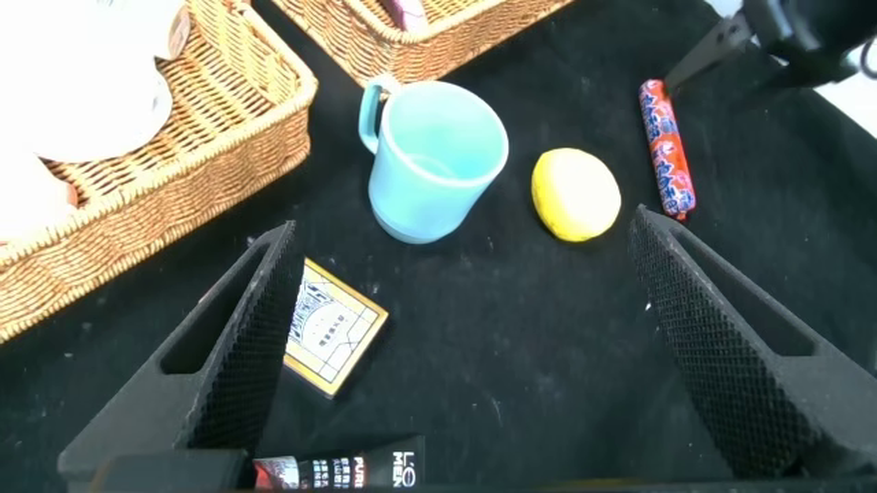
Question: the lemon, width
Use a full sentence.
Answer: The lemon is approximately 6.7 cm in width.

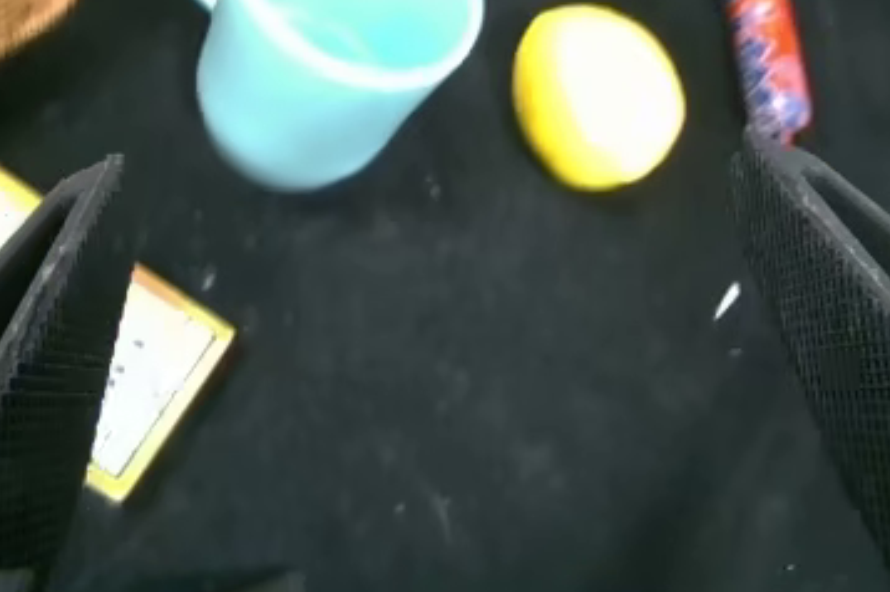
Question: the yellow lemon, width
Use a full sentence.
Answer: The yellow lemon is approximately 6.5 cm in width.

